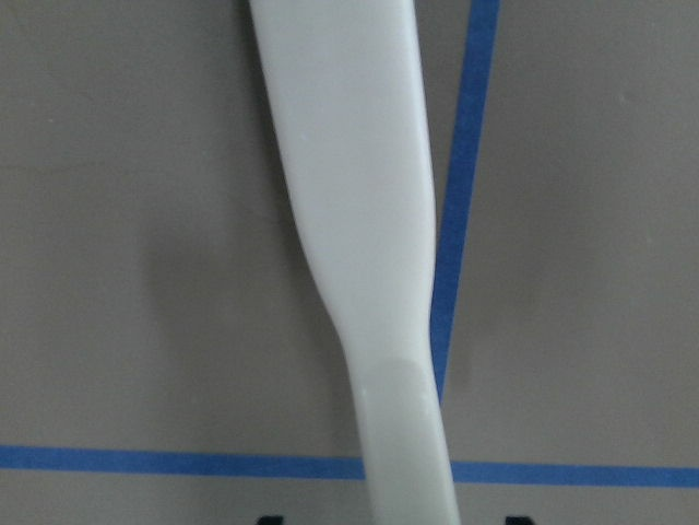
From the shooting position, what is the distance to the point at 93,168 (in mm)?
175

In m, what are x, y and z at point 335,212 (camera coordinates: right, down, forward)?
(-0.005, -0.015, 0.152)

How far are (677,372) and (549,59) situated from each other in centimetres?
14.0

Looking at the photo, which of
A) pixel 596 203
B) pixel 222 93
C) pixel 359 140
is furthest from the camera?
pixel 596 203

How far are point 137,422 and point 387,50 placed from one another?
0.538ft

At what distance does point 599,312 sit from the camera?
0.203 metres

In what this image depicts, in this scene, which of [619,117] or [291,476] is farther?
[291,476]

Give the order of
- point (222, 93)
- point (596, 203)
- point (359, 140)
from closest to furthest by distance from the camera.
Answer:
point (359, 140) → point (222, 93) → point (596, 203)

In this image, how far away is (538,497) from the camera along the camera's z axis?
8.69 inches

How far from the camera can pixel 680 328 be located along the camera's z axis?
0.683ft

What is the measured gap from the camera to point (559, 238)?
19.5 centimetres

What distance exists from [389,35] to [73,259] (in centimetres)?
13.3

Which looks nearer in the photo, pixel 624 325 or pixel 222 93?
pixel 222 93

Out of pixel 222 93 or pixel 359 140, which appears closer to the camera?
pixel 359 140

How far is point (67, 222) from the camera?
178 millimetres

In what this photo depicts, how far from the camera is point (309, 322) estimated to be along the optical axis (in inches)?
7.64

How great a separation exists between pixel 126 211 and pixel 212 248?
0.032 metres

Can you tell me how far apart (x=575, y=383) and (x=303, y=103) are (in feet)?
0.513

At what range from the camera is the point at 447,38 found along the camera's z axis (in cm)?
17.4

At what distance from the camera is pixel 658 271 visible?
0.201 metres

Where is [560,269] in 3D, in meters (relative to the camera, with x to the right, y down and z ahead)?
(0.082, 0.003, 0.198)

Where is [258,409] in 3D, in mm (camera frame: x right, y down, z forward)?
(-37, 59, 200)

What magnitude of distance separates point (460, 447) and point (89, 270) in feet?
0.532
